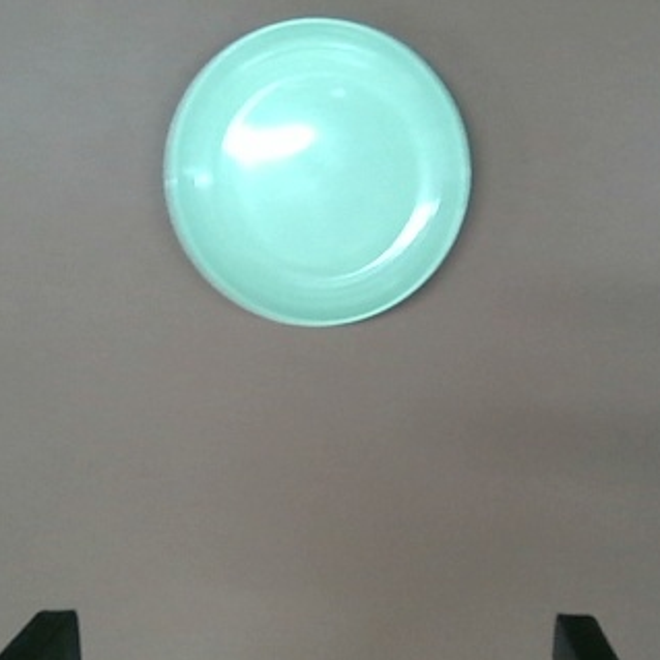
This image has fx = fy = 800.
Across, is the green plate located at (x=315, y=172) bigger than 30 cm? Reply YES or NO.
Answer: NO
